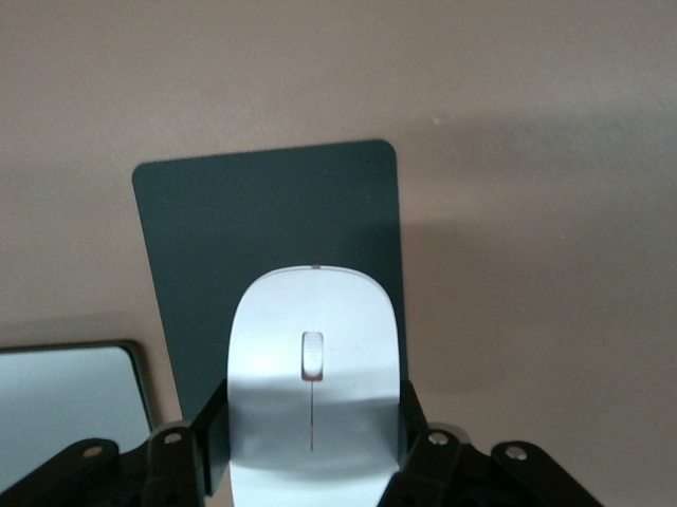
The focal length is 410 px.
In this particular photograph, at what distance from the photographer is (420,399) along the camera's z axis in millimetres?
279

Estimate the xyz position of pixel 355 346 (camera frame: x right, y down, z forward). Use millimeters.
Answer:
(5, 30, 139)

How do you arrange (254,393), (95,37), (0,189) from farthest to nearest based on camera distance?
(0,189), (95,37), (254,393)

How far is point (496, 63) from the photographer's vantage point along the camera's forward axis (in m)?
0.225

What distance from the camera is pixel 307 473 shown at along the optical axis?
14.2cm

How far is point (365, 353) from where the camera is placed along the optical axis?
5.48 inches

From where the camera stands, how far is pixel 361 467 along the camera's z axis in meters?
0.142

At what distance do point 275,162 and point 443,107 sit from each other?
102mm

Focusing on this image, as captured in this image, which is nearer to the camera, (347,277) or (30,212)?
(347,277)

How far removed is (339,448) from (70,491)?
0.078m

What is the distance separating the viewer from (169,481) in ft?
0.290

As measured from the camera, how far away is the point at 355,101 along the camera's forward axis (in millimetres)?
234

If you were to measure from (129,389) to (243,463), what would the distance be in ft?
0.594

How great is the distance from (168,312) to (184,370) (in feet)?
0.143

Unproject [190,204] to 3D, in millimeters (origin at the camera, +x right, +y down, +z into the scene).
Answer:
(-94, -33, 254)

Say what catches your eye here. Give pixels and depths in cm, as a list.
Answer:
- white mouse (314, 380): 13.8 cm

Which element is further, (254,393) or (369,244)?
(369,244)

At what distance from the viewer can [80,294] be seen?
0.902ft
